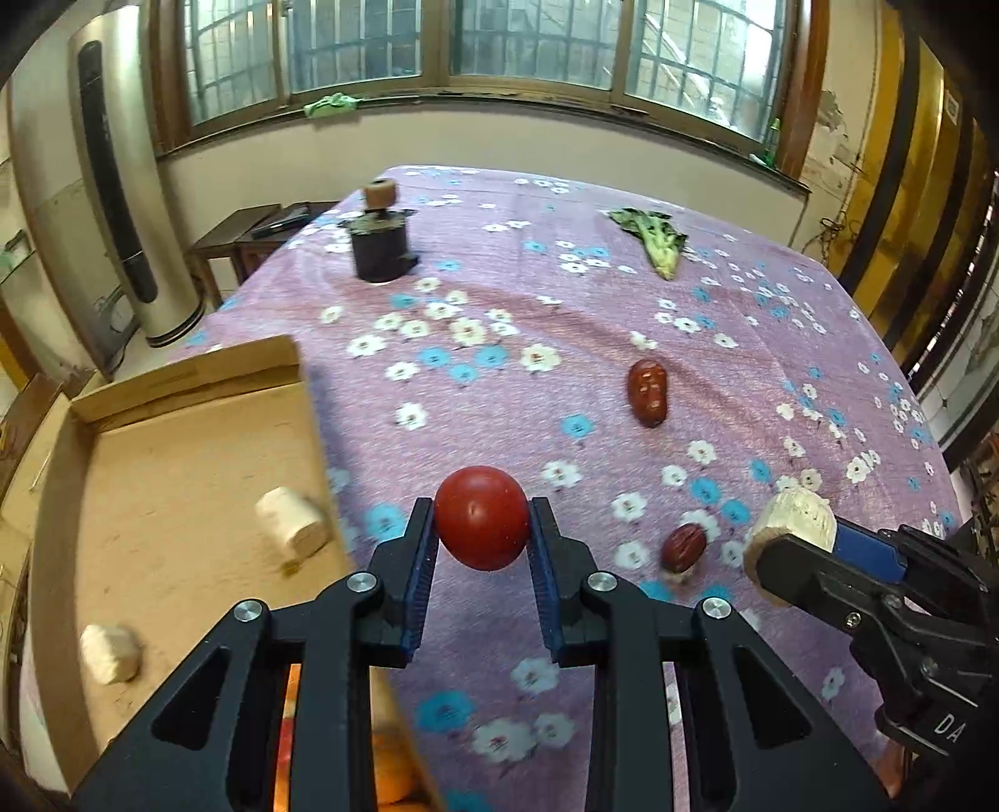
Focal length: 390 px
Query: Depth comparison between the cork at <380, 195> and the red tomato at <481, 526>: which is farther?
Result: the cork
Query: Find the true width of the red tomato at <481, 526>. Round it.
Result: 3 cm
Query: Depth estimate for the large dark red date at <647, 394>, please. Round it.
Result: 24 cm
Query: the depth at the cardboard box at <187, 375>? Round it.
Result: 21 cm
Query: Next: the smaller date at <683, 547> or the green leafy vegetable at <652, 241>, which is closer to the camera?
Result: the smaller date
